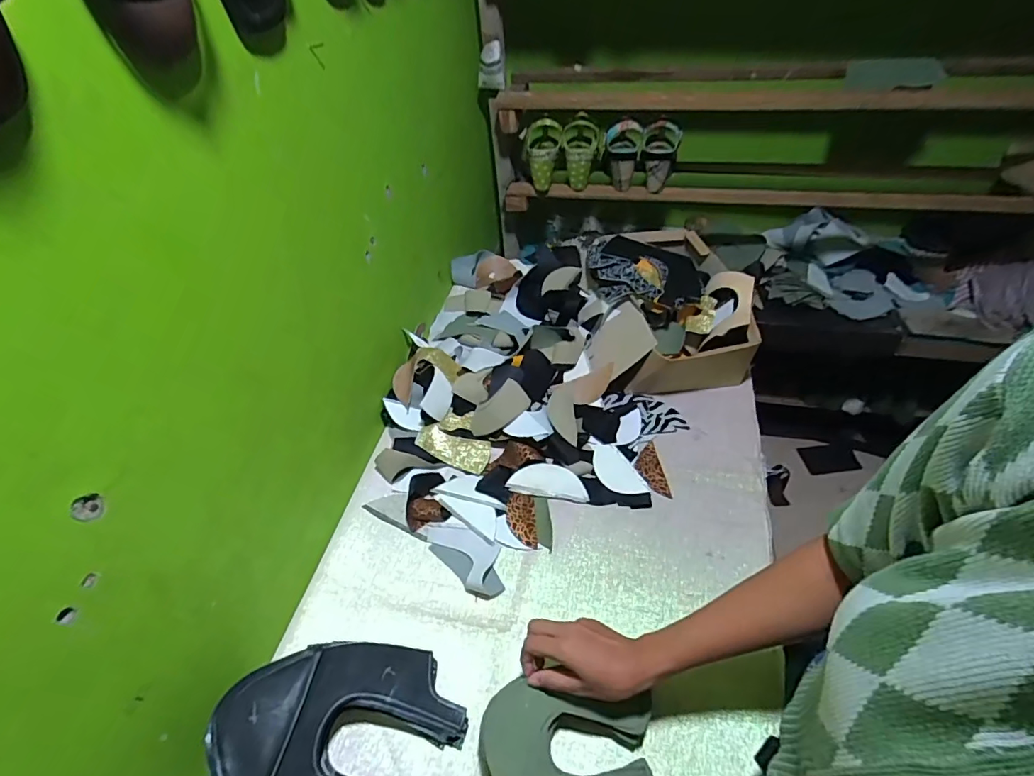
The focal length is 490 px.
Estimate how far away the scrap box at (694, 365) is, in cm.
89.2
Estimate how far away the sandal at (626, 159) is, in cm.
108.5
